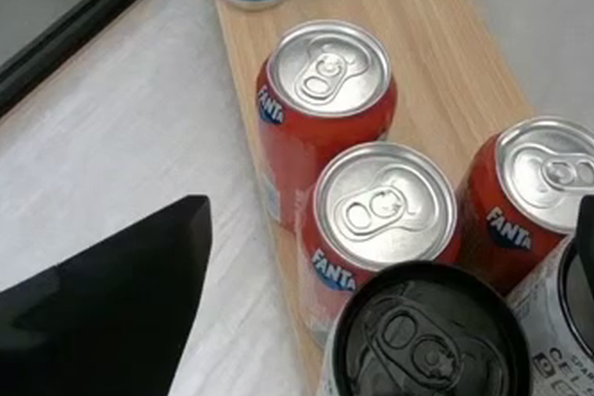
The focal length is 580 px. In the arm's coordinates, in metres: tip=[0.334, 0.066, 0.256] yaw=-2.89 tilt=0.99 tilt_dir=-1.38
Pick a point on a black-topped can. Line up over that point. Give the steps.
Black-topped can: at (430, 354)
Going straight down, the gripper lands at: (353, 321)
Error right in the picture ≈ 0.021 m
Error up in the picture ≈ -0.008 m
Picture right, in the arm's axes = (cos(yaw), sin(yaw)) = (cos(-2.89), sin(-2.89)) = (-0.969, -0.249)
Picture up, in the arm's axes = (-sin(yaw), cos(yaw)) = (0.249, -0.969)
Move = error right · picture right + error up · picture up = 0.021 · (-0.969, -0.249) + (-0.008) · (0.249, -0.969) = (-0.022, 0.003) m
Target = tip + move = (0.334, 0.066) + (-0.022, 0.003) = (0.312, 0.069) m
Length of the move = √((-0.022)² + 0.003²) = 0.022 m
Lined up to begin with (within 0.02 m)? 0.022 ≥ 0.02, so no
